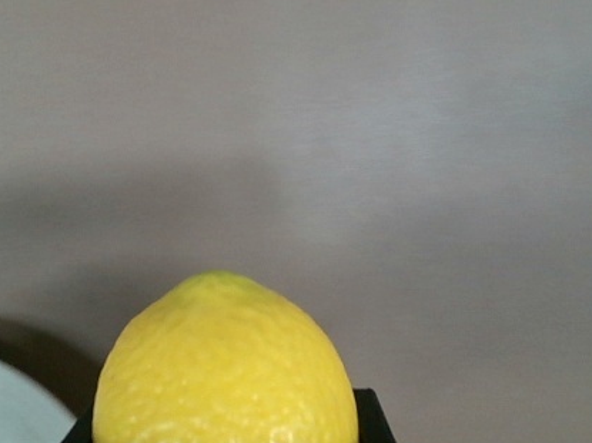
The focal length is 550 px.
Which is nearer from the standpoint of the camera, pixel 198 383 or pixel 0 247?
pixel 198 383

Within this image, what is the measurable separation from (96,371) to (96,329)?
20 millimetres

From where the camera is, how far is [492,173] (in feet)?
0.859

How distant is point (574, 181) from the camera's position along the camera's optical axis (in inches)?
10.46

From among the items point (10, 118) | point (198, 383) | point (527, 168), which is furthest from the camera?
point (527, 168)

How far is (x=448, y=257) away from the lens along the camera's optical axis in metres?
0.264

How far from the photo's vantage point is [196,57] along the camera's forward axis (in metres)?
0.245

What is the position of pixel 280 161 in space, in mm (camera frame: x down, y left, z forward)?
(-28, 7, 253)

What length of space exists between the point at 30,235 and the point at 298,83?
141mm

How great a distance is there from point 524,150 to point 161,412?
0.213 metres

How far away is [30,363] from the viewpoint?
255 millimetres

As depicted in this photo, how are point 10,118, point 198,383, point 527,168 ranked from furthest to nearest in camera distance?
point 527,168 → point 10,118 → point 198,383

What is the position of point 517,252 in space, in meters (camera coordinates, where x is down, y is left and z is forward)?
(0.015, -0.105, 0.267)

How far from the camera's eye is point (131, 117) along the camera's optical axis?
24.5cm

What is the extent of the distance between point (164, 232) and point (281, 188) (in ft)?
0.188

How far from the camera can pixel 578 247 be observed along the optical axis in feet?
0.884

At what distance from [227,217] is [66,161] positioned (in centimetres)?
7.7

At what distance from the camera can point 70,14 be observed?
23.8cm

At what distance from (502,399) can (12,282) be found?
0.787 ft

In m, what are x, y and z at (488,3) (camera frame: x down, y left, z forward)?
(-0.100, -0.088, 0.253)

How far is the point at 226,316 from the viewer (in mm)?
127

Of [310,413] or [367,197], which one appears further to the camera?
[367,197]
